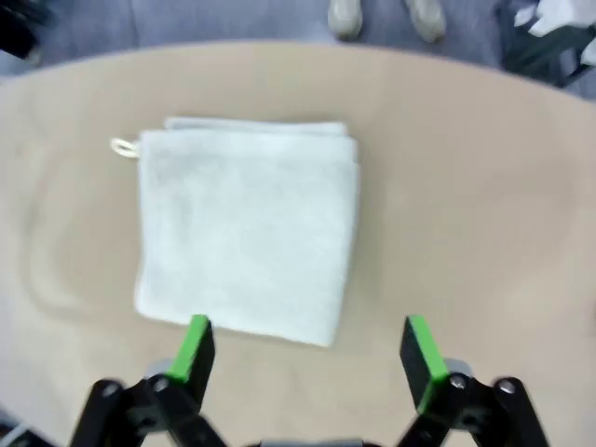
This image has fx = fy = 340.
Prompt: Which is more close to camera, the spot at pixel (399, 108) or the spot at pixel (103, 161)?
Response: the spot at pixel (399, 108)

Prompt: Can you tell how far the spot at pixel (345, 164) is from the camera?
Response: around 10.2 in

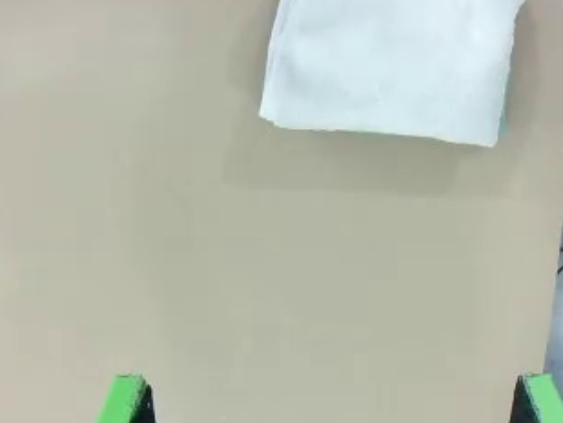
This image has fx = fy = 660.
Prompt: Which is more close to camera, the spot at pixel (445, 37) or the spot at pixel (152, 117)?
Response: the spot at pixel (445, 37)

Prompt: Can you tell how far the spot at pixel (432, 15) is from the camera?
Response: around 17.4 in

